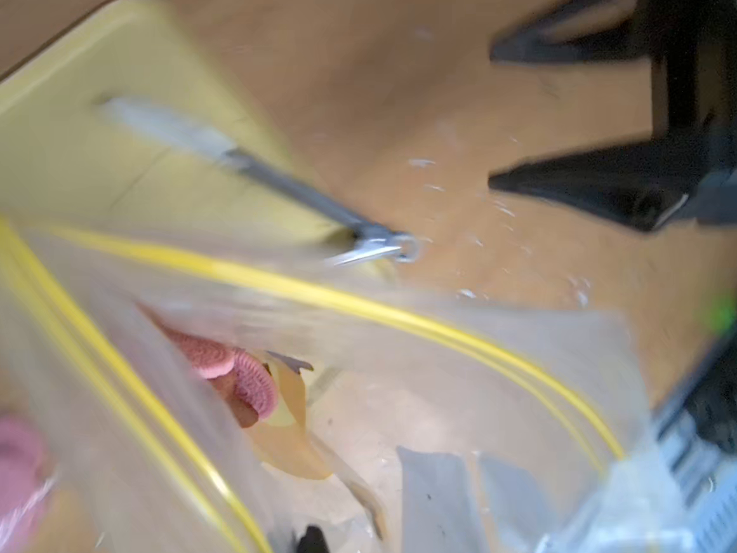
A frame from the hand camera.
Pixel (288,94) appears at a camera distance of 35.6 centimeters.
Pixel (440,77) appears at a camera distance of 41.8 centimeters.
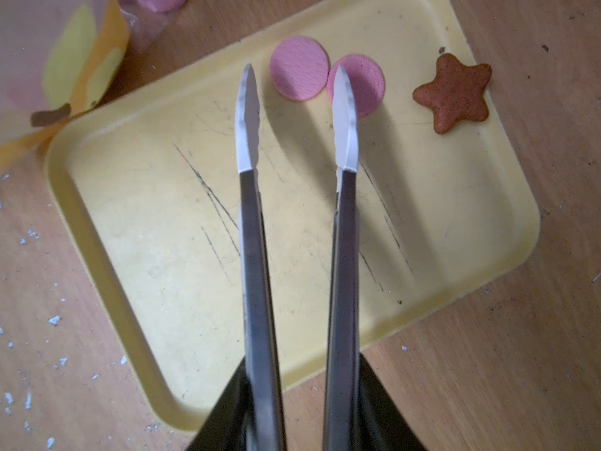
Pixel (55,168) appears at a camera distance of 17.3 centimeters.
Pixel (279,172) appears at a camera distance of 18.6 centimeters.
